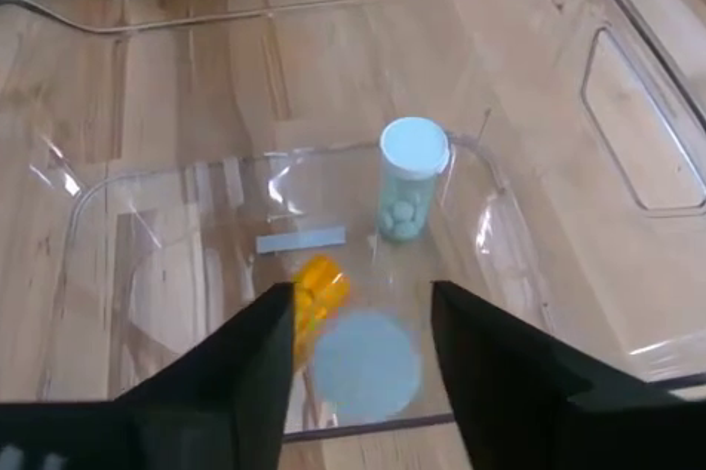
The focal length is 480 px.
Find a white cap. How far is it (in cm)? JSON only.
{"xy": [414, 141], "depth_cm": 17.8}
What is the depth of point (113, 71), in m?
0.297
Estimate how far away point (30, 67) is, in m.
0.303
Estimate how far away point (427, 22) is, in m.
0.305
